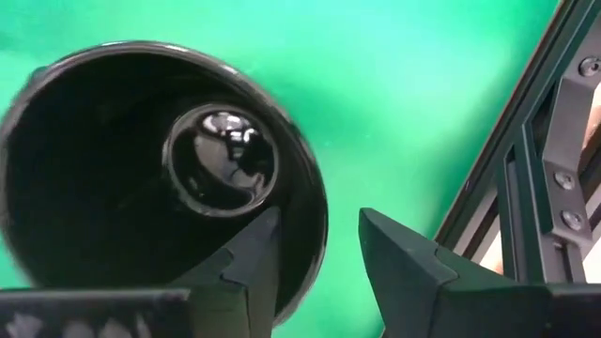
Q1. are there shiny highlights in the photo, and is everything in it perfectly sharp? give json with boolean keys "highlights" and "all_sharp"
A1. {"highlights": true, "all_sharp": false}

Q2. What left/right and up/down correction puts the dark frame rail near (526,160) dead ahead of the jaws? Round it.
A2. right: 10 cm and up: 1 cm

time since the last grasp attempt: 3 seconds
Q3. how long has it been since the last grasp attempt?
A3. 3 seconds

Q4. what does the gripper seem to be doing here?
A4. reaching for a round, glossy dark object

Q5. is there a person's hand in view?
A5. no, none in view

